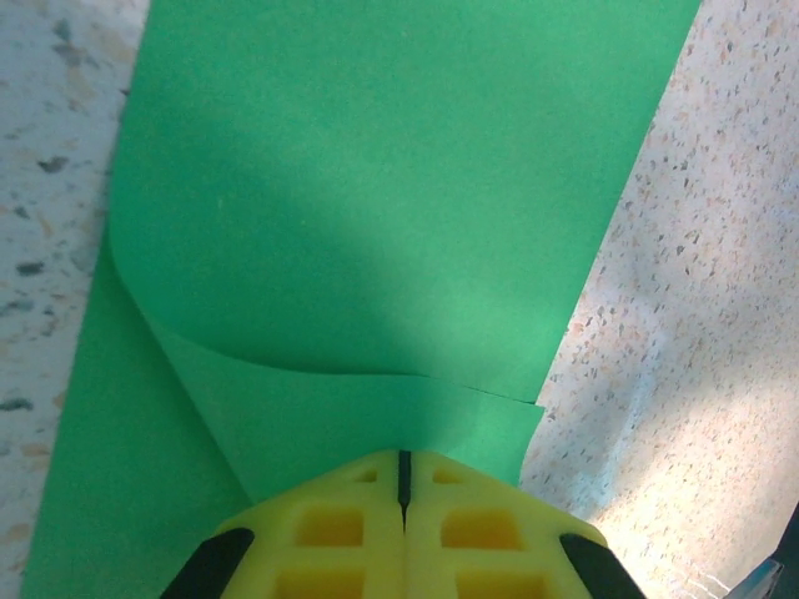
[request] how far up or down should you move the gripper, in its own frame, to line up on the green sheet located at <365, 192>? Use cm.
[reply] Go 5.4cm up.
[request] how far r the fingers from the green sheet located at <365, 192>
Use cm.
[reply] 5.4cm in a straight line.
